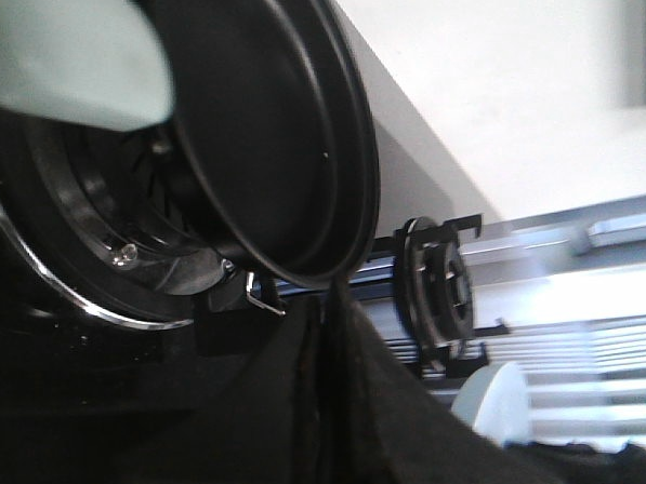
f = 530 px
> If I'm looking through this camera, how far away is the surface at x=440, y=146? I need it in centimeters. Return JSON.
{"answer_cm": 84.0}
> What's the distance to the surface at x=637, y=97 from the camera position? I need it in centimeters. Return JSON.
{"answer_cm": 73.5}
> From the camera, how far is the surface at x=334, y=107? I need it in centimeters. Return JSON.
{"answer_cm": 29.4}
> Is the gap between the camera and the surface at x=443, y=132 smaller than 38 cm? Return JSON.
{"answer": false}
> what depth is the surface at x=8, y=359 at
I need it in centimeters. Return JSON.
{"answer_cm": 19.0}
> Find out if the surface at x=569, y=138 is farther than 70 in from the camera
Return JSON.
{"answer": false}
